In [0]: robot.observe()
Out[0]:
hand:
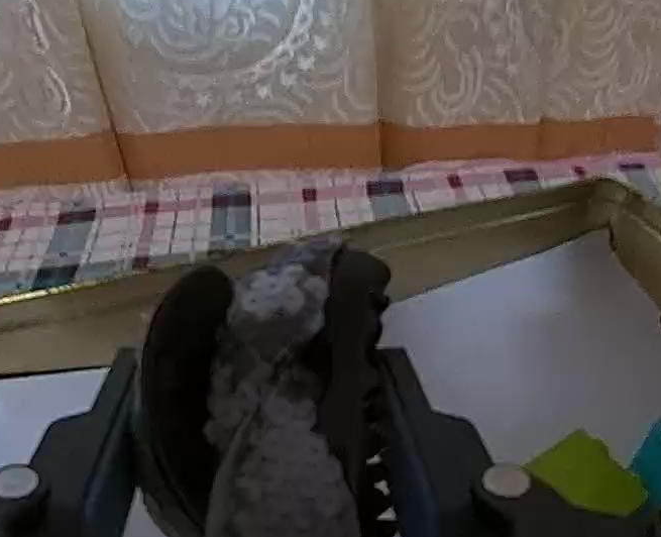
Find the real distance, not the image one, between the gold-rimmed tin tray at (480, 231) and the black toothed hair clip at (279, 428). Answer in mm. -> 174
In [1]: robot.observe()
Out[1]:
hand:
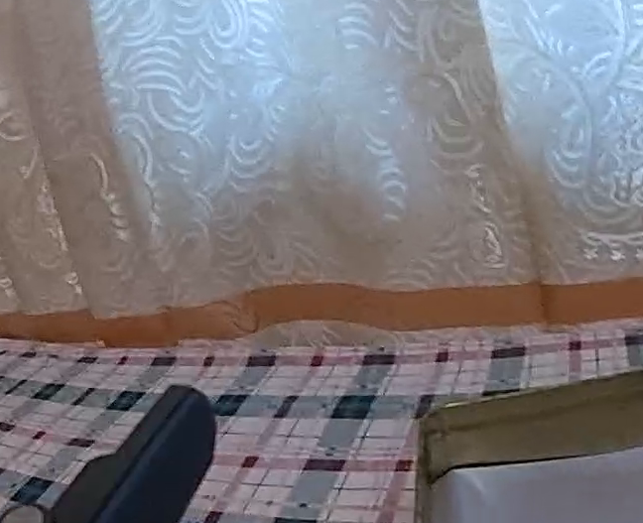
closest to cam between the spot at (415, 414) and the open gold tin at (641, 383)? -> open gold tin at (641, 383)
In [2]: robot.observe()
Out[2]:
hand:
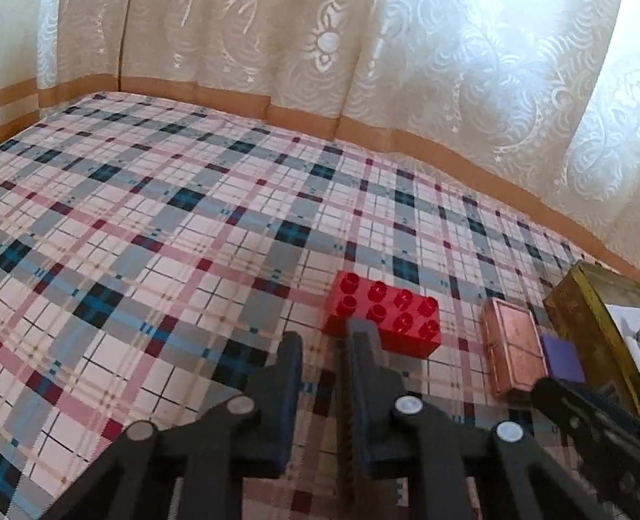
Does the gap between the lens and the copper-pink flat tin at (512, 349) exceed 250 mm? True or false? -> false
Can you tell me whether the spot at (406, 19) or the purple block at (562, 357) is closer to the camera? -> purple block at (562, 357)
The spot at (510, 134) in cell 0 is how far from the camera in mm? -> 362
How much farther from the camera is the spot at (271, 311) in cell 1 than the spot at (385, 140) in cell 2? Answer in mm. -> 103
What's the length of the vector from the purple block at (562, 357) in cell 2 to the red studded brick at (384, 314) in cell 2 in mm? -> 144
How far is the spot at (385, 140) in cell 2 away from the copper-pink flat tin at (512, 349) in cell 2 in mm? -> 271
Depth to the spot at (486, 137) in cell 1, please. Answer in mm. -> 345
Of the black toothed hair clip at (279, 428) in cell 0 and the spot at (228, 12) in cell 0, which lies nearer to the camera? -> black toothed hair clip at (279, 428) in cell 0
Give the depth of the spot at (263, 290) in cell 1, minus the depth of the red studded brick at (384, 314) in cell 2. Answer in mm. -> 296
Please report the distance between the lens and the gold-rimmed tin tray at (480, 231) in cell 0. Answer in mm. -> 251
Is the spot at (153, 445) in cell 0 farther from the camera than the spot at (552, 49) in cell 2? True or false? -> false
